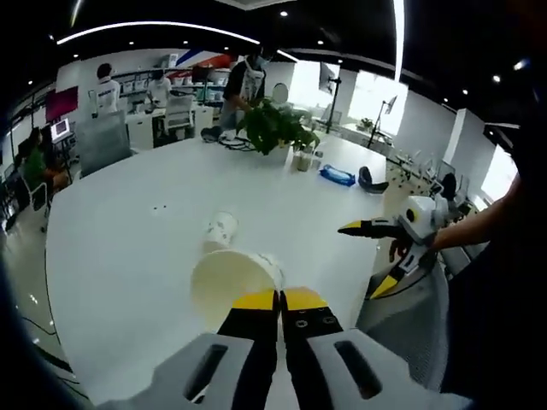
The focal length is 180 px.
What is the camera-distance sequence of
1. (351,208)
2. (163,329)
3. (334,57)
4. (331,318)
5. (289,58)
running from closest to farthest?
(331,318) < (163,329) < (351,208) < (334,57) < (289,58)

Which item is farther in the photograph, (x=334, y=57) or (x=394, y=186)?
(x=334, y=57)

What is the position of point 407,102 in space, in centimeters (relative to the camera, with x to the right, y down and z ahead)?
(377.7, -295.2, 362.4)

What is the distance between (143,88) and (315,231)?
17.497ft

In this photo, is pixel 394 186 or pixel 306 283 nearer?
pixel 306 283

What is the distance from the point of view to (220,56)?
4238mm

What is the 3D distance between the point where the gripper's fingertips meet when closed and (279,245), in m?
0.328

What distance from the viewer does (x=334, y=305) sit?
1.066 ft

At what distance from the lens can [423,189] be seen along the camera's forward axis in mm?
3528

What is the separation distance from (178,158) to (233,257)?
2.803 ft

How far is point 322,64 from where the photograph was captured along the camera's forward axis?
1.534 m

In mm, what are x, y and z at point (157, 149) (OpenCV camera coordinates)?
(-700, -316, 851)

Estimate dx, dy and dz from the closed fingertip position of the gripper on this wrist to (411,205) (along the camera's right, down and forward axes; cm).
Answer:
(21.9, -4.8, 10.9)

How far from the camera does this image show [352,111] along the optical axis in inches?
186.65

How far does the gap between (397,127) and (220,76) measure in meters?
5.510

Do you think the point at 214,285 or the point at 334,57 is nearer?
the point at 214,285

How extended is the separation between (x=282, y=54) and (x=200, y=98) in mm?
3286

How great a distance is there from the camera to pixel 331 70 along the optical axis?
1715 mm

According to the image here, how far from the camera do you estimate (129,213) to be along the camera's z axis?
1.393ft

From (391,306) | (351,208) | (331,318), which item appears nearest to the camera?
(331,318)

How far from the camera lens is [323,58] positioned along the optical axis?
13.813 feet

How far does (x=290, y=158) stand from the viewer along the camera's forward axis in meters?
0.967

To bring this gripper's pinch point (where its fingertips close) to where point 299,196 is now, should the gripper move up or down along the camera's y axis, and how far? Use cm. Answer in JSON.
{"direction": "up", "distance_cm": 7.7}

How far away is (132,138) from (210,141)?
1.965 meters

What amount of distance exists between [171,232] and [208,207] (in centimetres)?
14.2

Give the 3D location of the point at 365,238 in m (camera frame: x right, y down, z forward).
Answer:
(0.277, 0.110, 0.517)

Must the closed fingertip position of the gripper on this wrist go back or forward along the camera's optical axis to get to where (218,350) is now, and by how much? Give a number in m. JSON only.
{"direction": "back", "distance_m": 0.077}
